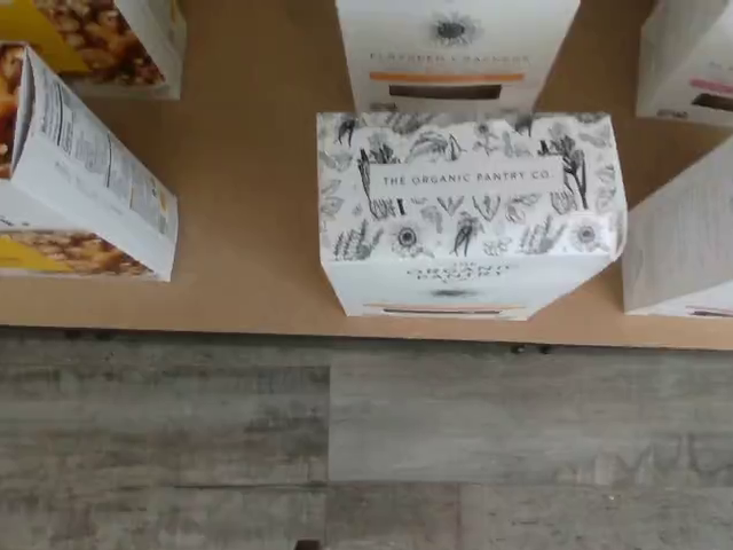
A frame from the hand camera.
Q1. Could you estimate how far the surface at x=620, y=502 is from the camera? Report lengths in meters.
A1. 0.500

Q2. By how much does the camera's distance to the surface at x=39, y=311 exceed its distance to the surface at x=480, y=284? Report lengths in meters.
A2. 0.138

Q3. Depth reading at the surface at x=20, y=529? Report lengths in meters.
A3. 0.505

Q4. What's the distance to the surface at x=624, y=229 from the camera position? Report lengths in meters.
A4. 0.278

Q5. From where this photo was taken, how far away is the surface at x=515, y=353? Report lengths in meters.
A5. 0.518

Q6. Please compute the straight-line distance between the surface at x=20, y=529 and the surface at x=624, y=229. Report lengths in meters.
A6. 0.469

